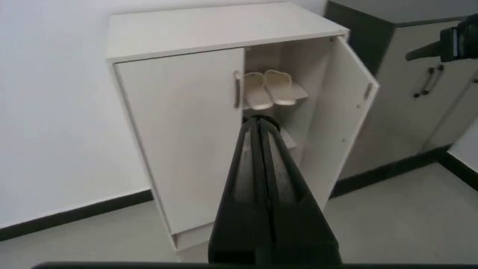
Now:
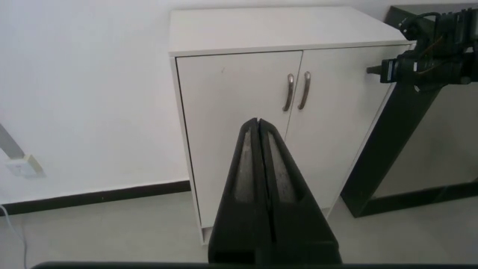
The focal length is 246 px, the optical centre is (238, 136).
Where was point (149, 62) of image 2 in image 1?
[95, 70]
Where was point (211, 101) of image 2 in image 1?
[160, 105]
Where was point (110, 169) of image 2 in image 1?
[68, 188]
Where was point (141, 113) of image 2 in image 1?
[94, 125]
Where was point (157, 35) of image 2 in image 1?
[100, 42]
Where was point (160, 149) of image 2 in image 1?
[120, 159]
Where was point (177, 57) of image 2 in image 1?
[115, 64]
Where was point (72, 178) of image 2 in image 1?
[24, 202]
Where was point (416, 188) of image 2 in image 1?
[372, 167]
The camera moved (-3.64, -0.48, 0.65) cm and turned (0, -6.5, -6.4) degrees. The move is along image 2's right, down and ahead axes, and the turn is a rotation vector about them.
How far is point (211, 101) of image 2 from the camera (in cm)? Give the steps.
Match in image 1: (160, 105)
Lens distortion: small
Corrected for the turn = (160, 105) rotated by (0, 6.5, 6.4) degrees = (193, 99)
Shift in x = 193 - 211 = -18 px
Pixels from centre = 193 - 238 = -45 px
Depth = (focal length · move right - pixels from centre · move ahead) / shift = (246 · (-3.64) - (-45) · 0.65) / (-18) = (-895.44 - (-29.25)) / (-18) = -866.19 / (-18) = 48.1 cm
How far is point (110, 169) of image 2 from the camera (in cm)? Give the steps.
Match in image 1: (68, 188)
Lens distortion: small
Corrected for the turn = (68, 188) rotated by (0, 6.5, 6.4) degrees = (102, 168)
Shift in x = 102 - 110 = -8 px, too small to triangulate
Depth by eye ≈ 91.6 cm
